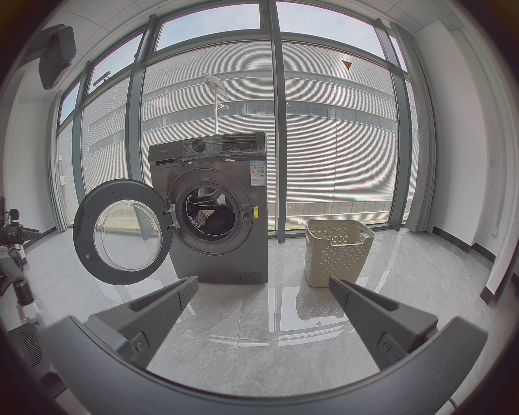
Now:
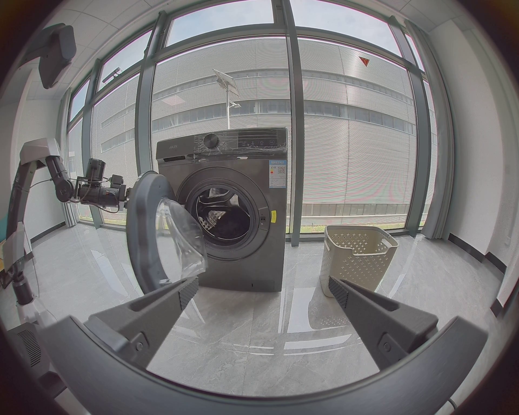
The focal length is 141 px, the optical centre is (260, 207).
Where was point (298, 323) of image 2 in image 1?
[285, 312]
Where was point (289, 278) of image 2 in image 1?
[276, 271]
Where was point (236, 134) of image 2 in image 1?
[221, 139]
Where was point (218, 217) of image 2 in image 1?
[207, 216]
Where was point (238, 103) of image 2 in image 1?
[226, 105]
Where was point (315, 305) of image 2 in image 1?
[300, 294]
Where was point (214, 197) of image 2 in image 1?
[202, 196]
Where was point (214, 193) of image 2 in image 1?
[202, 193]
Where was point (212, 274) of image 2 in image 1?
[203, 269]
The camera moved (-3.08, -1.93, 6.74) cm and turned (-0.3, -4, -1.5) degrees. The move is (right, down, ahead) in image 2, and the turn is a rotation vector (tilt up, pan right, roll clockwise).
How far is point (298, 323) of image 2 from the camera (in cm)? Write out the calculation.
Same point in image 1: (285, 312)
Lens distortion: too large to triangulate
Depth by eye ≈ 53.7 cm
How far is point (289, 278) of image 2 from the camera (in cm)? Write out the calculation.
Same point in image 1: (276, 271)
Lens distortion: too large to triangulate
Depth by eye ≈ 83.9 cm
